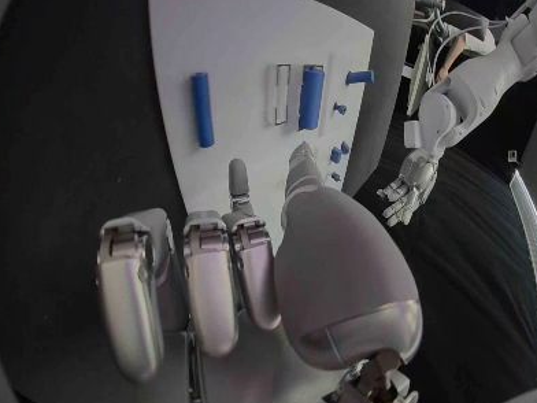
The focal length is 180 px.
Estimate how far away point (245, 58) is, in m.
0.15
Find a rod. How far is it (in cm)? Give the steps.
Location: (202, 107)
Edge pixels: (198, 73), (205, 146)
Apparent size = √((205 - 198)² + (146 - 73)²) = 73 px
Real size ≈ 4.9 cm
Depth = focal length × real size / apparent size = 180 × 4.9 / 73 = 12.1 cm
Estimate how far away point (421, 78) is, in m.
1.32
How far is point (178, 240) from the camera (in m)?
0.18
